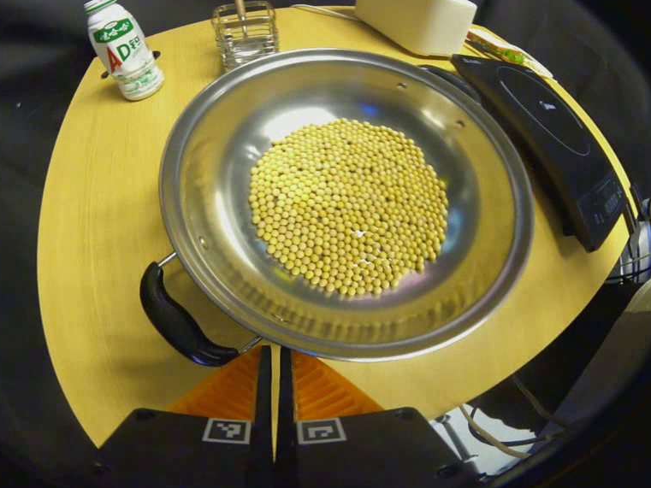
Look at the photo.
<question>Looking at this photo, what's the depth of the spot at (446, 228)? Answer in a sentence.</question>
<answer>It's about 220 mm away.</answer>
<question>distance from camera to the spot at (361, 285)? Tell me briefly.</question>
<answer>Approximately 198 mm.</answer>
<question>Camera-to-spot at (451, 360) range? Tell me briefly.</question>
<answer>Estimated at 207 mm.</answer>
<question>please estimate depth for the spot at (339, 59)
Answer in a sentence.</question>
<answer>Its depth is about 191 mm.</answer>
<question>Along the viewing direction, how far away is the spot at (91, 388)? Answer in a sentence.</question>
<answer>I'd estimate 149 mm.</answer>
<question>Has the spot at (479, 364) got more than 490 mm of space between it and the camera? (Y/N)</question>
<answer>N</answer>
